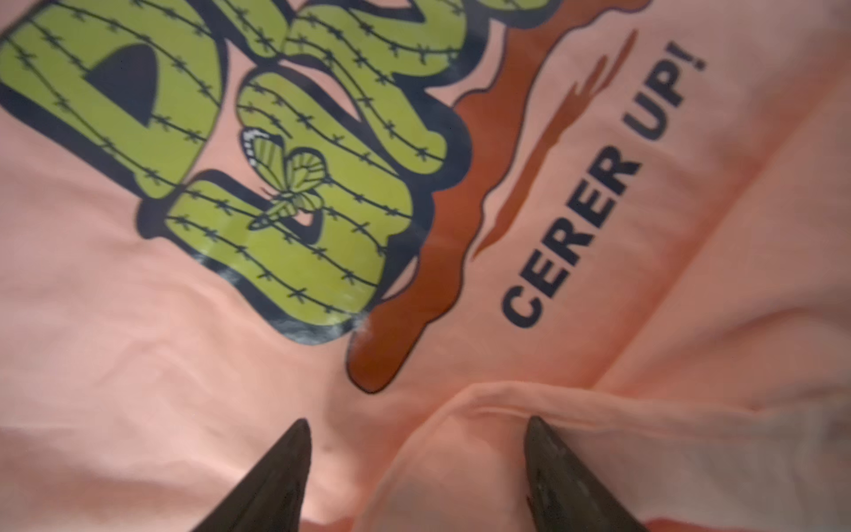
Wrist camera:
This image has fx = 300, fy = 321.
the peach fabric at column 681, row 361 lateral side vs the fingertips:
right
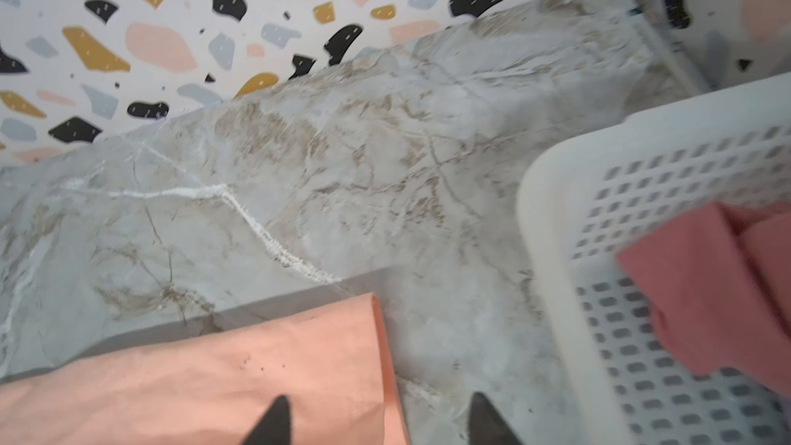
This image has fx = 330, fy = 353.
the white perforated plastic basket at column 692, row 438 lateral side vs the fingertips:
right
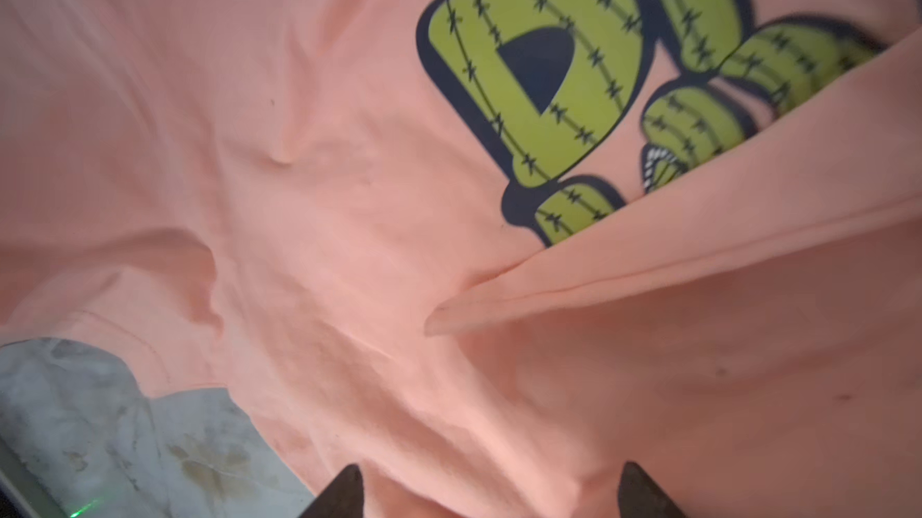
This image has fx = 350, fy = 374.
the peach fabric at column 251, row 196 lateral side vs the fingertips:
left
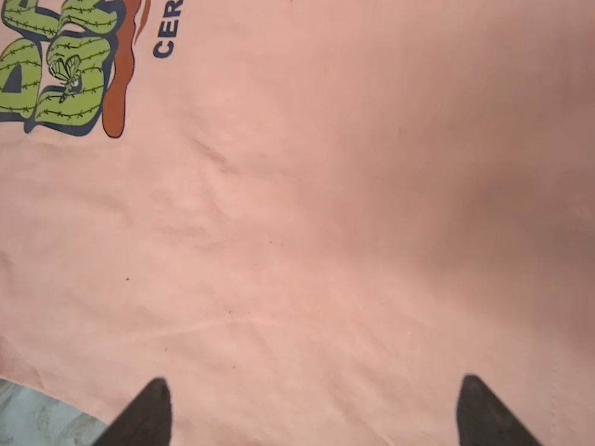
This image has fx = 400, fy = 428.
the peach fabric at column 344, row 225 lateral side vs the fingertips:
right
